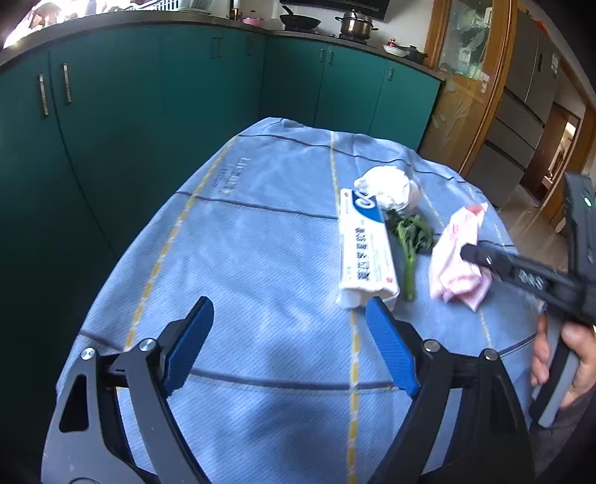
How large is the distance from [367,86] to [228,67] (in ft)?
3.195

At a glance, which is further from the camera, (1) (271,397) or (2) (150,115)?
(2) (150,115)

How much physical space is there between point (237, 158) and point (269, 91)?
1499mm

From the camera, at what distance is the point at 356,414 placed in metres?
0.110

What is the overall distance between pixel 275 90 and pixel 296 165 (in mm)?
1494

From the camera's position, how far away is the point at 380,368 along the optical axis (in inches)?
5.27

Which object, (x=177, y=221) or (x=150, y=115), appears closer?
(x=177, y=221)

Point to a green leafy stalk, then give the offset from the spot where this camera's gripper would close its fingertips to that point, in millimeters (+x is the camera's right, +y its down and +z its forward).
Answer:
[409, 237], offset (125, -37, 83)

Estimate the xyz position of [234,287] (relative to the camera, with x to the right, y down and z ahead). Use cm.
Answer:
(-4.1, 3.6, 16.7)

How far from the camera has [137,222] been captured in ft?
2.029

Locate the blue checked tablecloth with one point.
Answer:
(243, 223)

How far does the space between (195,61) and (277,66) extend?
3.024 ft

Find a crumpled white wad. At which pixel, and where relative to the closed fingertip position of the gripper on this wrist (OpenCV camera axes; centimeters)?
(387, 185), offset (10.9, -9.4, 10.1)

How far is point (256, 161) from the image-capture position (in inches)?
11.70

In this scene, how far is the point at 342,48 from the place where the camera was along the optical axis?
110.7cm

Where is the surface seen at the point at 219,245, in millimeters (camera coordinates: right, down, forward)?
(-59, 6, 192)

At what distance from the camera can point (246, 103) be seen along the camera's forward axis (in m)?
1.239

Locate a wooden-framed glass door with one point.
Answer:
[469,85]

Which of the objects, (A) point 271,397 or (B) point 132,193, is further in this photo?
(B) point 132,193

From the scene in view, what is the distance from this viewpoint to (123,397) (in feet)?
0.305

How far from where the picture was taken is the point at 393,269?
15.6cm

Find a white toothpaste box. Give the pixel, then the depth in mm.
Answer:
[367, 245], 174 mm

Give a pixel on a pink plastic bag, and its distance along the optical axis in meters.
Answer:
[455,253], 0.173 meters
